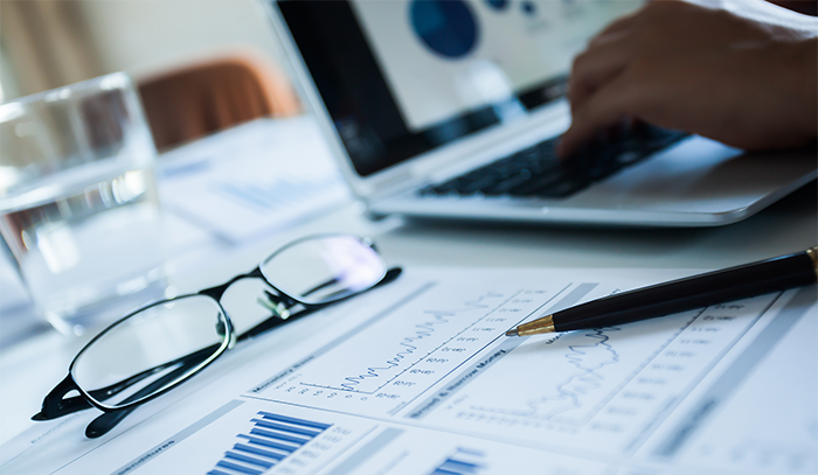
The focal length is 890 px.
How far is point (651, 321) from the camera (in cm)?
26.5
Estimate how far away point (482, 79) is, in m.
0.504
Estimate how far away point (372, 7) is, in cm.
47.4
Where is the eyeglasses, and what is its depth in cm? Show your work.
Location: (210, 326)
Edges: (35, 417), (372, 245)
Span in the image = sqrt((372 - 35)^2 + (417 - 245)^2) = 378 px
Physical span: about 14.9 cm
Distance = focal length * physical span / span in the image = 890 * 14.9 / 378 = 35.1 cm
